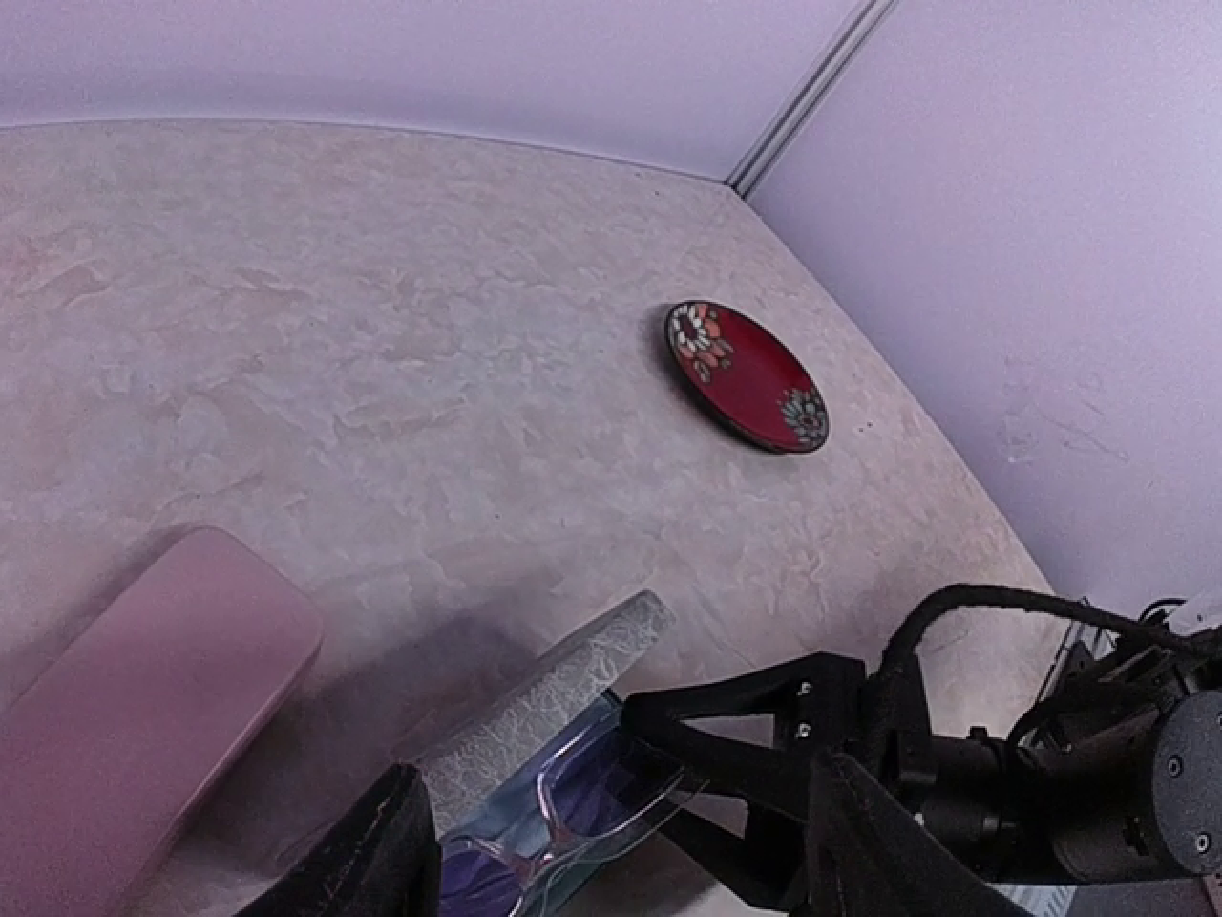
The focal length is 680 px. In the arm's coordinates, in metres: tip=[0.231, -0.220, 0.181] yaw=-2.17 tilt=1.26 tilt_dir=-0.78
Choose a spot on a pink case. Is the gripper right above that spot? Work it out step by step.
Pink case: at (149, 705)
Where the gripper would land: (389, 887)
Offset right in the image ~ -0.096 m
Offset up in the image ~ 0.036 m
Image right, in the arm's axes = (cos(yaw), sin(yaw)) = (cos(-2.17), sin(-2.17)) = (-0.564, -0.826)
Image up, in the arm's axes = (-sin(yaw), cos(yaw)) = (0.826, -0.564)
Move = offset right * image right + offset up * image up = -0.096 * (-0.564, -0.826) + 0.036 * (0.826, -0.564) = (0.084, 0.059) m
Target = tip + move = (0.231, -0.220) + (0.084, 0.059) = (0.315, -0.161) m
Length of the move = sqrt(0.084**2 + 0.059**2) = 0.103 m
Lined up (within 0.02 m)? 0.103 >= 0.02, so no
